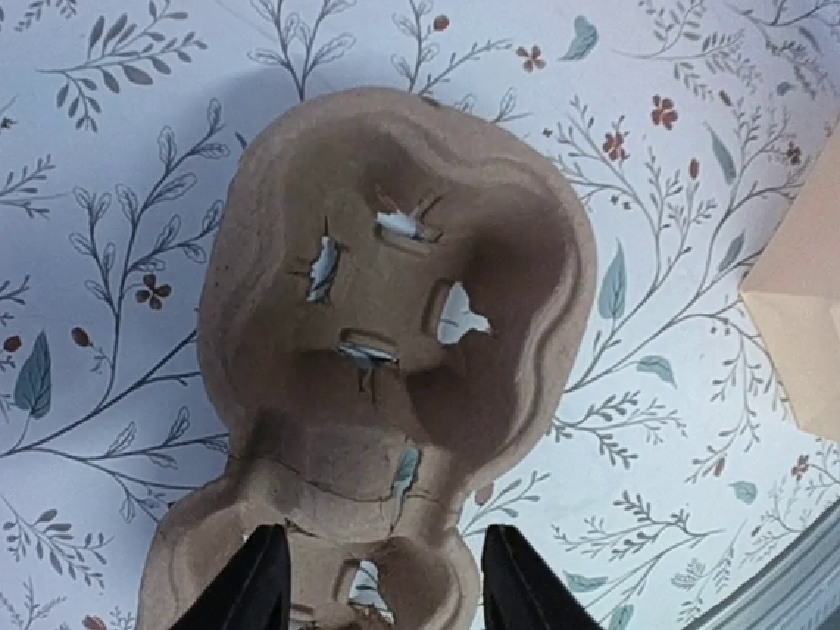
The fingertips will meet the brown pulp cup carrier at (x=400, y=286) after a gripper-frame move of 0.4 centimetres to the right, 1.5 centimetres up and 9.5 centimetres forward.
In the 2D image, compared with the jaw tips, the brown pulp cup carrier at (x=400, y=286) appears higher.
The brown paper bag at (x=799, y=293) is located 19.7 centimetres from the end effector's fingertips.
